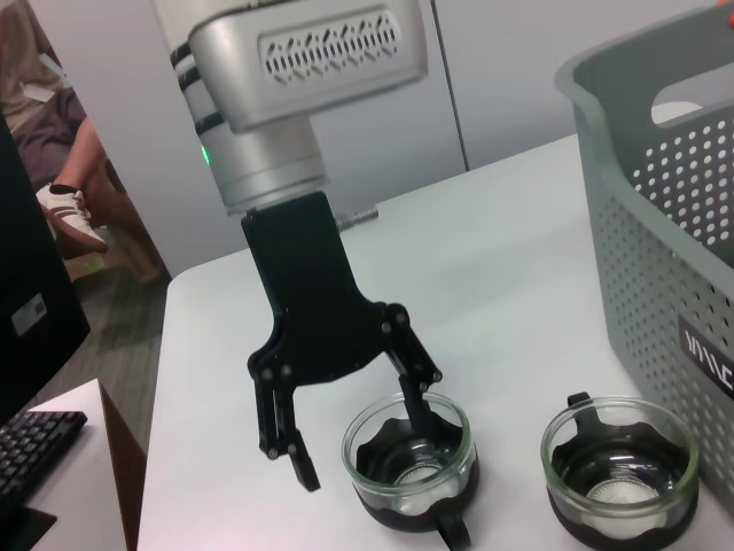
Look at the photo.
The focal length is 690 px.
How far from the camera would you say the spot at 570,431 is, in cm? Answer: From the lens, the spot at 570,431 is about 38.2 centimeters away.
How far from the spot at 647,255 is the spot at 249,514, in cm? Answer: distance from the spot at 249,514 to the spot at 647,255 is roughly 28.3 centimeters
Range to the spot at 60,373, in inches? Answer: In camera coordinates, the spot at 60,373 has a depth of 80.0 inches.
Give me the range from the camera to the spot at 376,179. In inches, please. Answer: The camera is separated from the spot at 376,179 by 31.8 inches.
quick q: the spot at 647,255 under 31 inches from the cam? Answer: yes
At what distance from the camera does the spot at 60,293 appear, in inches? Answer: Relative to the camera, the spot at 60,293 sits at a depth of 34.0 inches.
